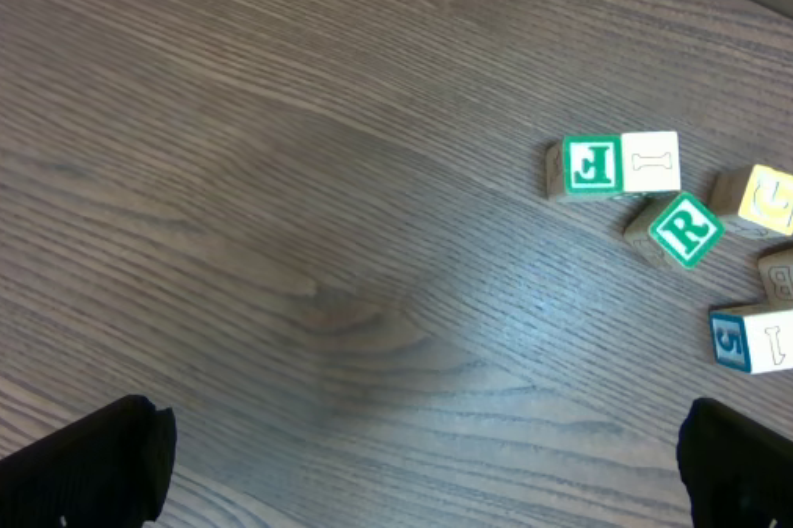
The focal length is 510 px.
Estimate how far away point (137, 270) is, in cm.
28.2
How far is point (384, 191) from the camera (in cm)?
28.6
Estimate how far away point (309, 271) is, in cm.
28.3
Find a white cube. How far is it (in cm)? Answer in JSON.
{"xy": [759, 331], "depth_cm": 25.4}
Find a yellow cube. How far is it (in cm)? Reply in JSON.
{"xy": [759, 196], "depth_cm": 25.8}
